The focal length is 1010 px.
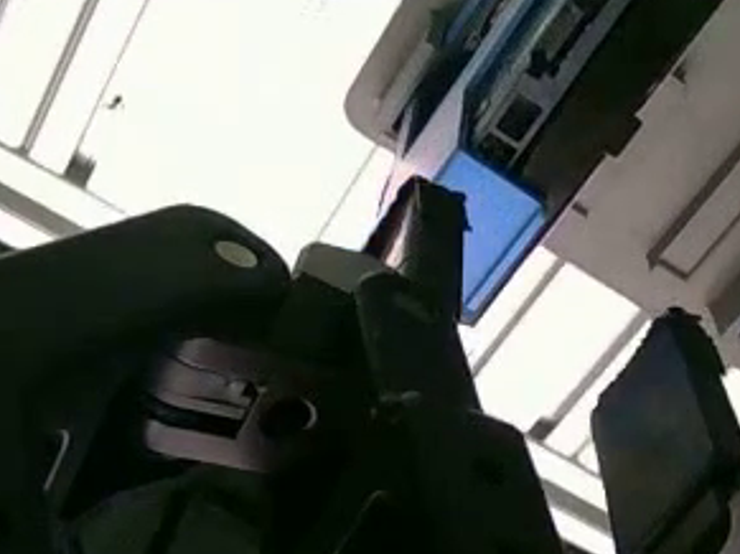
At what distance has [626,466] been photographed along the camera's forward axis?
0.449ft

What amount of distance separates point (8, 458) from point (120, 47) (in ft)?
0.982

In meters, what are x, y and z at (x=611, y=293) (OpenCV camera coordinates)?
(0.090, 0.006, 0.372)

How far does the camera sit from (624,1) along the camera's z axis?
175mm

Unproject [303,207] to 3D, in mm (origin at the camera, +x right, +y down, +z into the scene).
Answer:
(-23, -25, 371)

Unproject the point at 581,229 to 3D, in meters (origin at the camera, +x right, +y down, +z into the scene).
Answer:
(0.074, -0.016, 0.352)

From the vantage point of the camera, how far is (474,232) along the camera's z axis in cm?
19.3

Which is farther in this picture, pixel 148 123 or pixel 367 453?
pixel 148 123

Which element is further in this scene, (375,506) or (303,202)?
(303,202)

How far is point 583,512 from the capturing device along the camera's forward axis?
0.417 m

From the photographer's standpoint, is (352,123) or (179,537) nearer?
(352,123)

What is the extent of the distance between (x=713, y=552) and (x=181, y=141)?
0.284 m

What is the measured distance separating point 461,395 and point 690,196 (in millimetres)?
264

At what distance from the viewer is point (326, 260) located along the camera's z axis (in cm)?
12.8

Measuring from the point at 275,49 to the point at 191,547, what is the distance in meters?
1.206

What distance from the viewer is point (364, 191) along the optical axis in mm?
366

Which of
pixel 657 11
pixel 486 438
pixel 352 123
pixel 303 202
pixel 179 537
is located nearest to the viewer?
pixel 486 438

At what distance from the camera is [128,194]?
1.235ft

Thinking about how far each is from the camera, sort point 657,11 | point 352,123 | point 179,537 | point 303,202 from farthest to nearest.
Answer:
point 179,537 → point 303,202 → point 352,123 → point 657,11

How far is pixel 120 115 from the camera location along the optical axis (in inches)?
14.38

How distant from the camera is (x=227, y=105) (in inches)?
14.08

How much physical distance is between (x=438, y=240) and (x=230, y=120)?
9.36 inches
